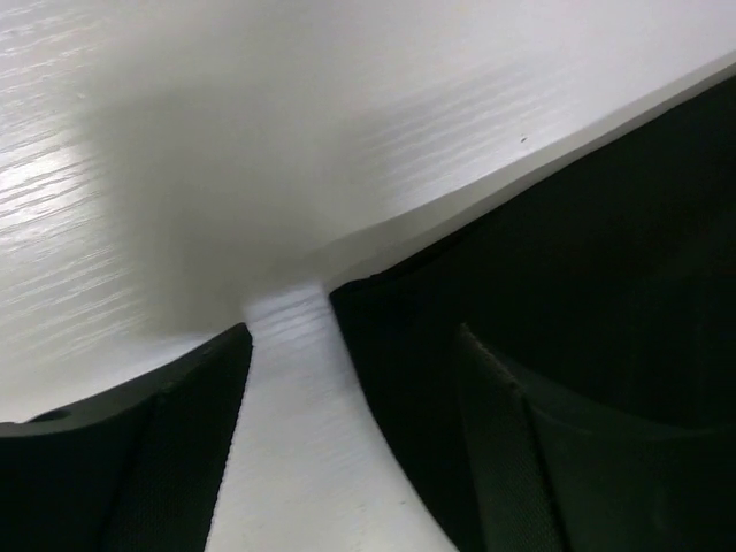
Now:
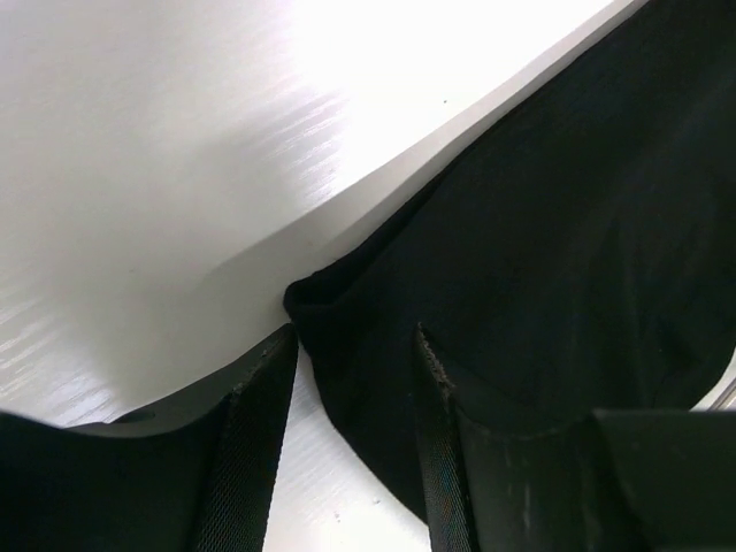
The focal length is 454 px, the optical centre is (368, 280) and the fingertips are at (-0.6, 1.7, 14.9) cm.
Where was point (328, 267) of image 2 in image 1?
[382, 272]
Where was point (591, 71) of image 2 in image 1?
[681, 125]
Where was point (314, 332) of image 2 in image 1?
[355, 326]
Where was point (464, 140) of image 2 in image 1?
[536, 176]
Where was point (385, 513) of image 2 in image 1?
[409, 516]
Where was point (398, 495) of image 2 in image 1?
[425, 499]
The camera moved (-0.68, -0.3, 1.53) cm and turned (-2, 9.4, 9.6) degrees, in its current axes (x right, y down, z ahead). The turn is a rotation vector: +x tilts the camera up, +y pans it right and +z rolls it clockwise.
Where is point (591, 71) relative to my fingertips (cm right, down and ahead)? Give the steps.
Match in image 1: (681, 125)
Lens distortion: small
With the camera's turn undone = (681, 125) rotated by (2, -9.4, -9.6) degrees = (557, 81)
Parallax in x = 557 - 591 = -34 px
Pixels from centre = 557 - 368 = 189 px
Depth = (focal length * move right - pixels from centre * move ahead) / parallax = (454 * (-0.68) - 189 * 1.53) / (-34) = (-308.72 - 289.17) / (-34) = -597.89 / (-34) = 17.6 cm
Right of the camera ~ 8.8 cm
Down from the camera ~ -8.2 cm
Offset = (right, down, depth) - fingertips = (8.8, -8.2, 17.6) - (-0.6, 1.7, 14.9) = (9.4, -9.9, 2.7) cm
Would the fingertips close on that exact spot? no
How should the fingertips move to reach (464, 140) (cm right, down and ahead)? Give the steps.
Match in image 1: (536, 176)
Lens distortion: small
With the camera's turn undone = (536, 176) rotated by (2, -9.4, -9.6) degrees = (437, 144)
Parallax in x = 437 - 464 = -27 px
Pixels from centre = 437 - 368 = 69 px
Depth = (focal length * move right - pixels from centre * move ahead) / parallax = (454 * (-0.68) - 69 * 1.53) / (-27) = (-308.72 - 105.57) / (-27) = -414.29 / (-27) = 15.3 cm
Right of the camera = (x - centre x) * depth / focal length = (464 - 368) * 15.3 / 454 = 3.2 cm
Down from the camera = (y - centre y) * depth / focal length = (140 - 280) * 15.3 / 454 = -4.7 cm
Offset = (right, down, depth) - fingertips = (3.2, -4.7, 15.3) - (-0.6, 1.7, 14.9) = (3.8, -6.4, 0.4) cm
Would the fingertips close on that exact spot? no
